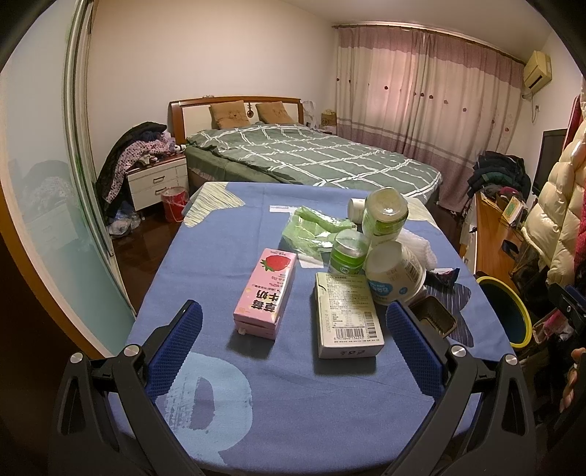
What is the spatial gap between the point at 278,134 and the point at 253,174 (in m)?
1.215

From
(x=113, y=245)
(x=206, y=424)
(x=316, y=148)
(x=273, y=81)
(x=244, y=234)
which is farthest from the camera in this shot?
(x=273, y=81)

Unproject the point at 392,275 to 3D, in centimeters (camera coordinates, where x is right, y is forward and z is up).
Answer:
(13.3, 26.9, -4.5)

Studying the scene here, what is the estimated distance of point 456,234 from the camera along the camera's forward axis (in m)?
2.099

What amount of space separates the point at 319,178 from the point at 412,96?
8.342 feet

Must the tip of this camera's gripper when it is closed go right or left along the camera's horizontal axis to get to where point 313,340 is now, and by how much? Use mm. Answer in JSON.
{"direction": "right", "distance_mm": 28}

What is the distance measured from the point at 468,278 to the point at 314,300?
1.145 feet

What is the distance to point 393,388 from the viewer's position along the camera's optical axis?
20.1 cm

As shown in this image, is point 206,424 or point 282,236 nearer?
point 206,424

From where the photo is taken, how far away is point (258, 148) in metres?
1.799

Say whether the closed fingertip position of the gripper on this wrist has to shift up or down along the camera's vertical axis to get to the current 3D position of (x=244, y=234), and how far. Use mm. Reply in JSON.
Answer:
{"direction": "up", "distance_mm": 47}

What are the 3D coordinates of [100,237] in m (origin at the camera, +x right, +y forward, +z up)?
(-1.359, 1.180, 0.029)

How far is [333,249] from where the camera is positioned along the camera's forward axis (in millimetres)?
322

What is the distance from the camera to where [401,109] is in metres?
2.534

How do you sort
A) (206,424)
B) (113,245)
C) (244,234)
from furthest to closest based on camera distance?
(113,245)
(244,234)
(206,424)

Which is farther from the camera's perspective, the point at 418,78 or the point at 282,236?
the point at 418,78

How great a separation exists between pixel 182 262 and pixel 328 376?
28.5cm

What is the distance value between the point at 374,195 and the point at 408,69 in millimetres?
3402

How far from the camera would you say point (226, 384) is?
200mm

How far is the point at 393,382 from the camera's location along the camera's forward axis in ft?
0.682

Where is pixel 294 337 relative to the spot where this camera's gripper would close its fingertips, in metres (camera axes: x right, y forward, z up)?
(0.005, 0.129, -0.084)

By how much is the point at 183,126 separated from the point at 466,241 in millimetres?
2833

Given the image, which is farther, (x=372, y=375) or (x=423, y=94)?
(x=423, y=94)

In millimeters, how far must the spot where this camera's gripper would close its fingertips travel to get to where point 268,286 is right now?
146

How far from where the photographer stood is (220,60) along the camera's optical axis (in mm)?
1841

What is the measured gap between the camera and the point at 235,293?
0.310 meters

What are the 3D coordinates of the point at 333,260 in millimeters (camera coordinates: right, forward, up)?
(63, 326, -28)
